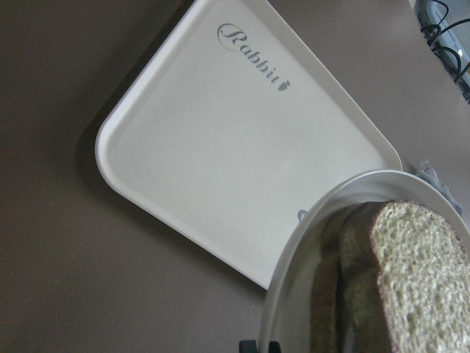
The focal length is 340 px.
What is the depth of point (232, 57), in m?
0.31
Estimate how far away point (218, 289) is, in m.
0.28
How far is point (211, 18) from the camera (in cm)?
29.9
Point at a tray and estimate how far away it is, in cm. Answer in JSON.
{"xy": [221, 147], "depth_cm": 29.3}
